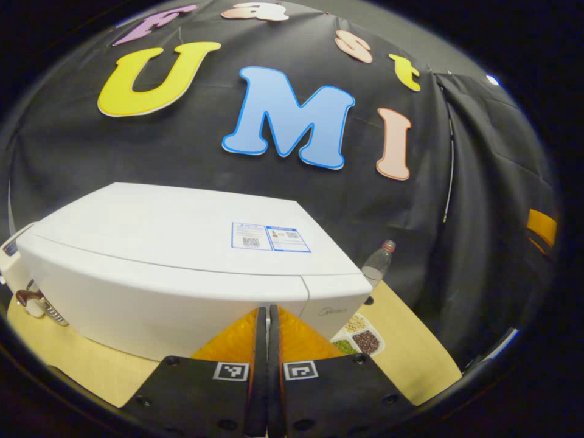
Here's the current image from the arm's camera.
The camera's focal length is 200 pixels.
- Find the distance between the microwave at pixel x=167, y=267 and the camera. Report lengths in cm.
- 13.1 centimeters
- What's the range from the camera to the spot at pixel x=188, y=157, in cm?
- 40.8 centimeters
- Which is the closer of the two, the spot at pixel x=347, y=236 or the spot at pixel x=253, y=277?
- the spot at pixel x=253, y=277
